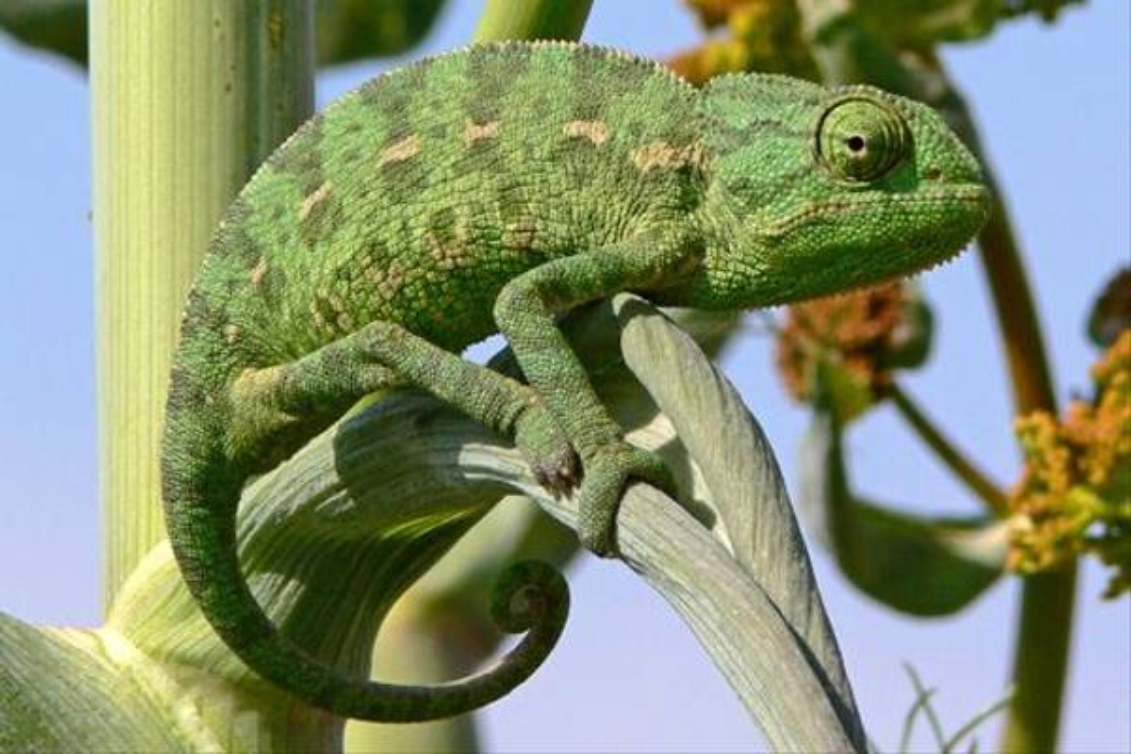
(1) i need the depth for the chameleon
Answer in inches.
Solution: 20.0 inches
